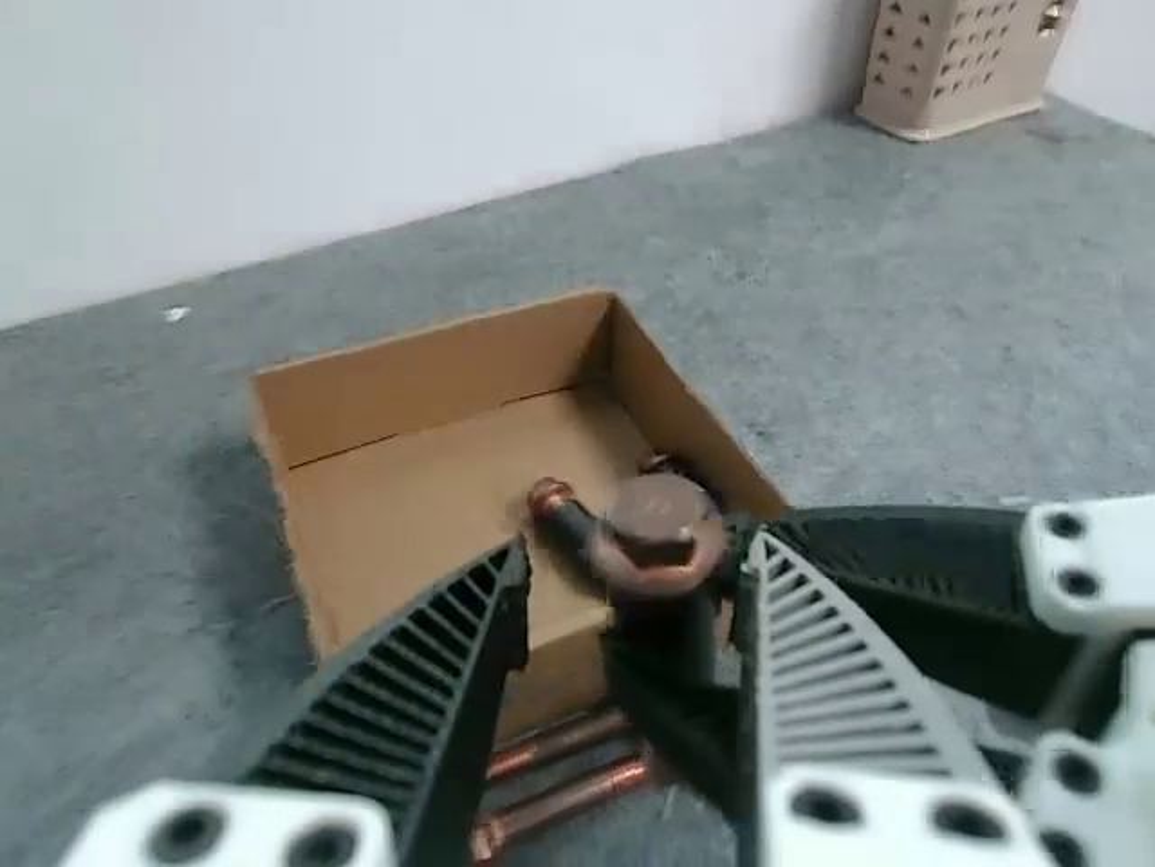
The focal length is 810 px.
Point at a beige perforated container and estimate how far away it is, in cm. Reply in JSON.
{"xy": [957, 64], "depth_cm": 54.2}
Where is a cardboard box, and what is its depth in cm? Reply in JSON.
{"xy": [406, 447], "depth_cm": 35.0}
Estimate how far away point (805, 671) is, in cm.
9.5
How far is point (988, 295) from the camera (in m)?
0.441
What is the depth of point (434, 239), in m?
0.476
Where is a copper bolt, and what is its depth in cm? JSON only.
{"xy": [600, 727], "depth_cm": 25.5}
